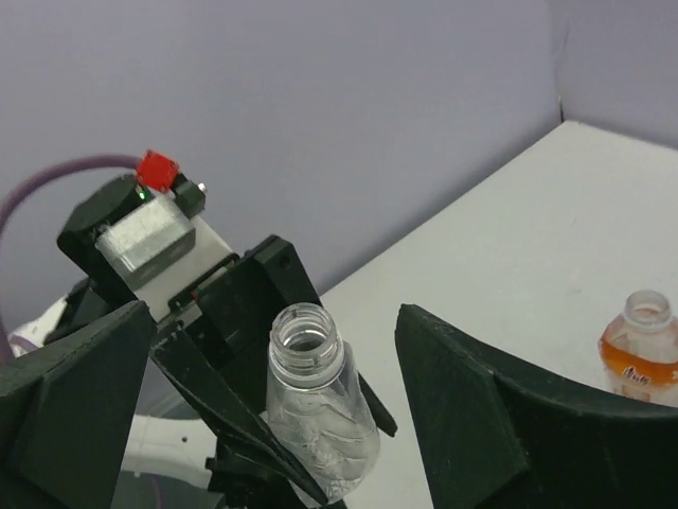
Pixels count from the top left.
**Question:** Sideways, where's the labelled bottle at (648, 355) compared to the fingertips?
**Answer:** 29.4 cm to the right.

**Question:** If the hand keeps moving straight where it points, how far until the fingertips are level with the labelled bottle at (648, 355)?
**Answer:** Roughly 8.7 cm.

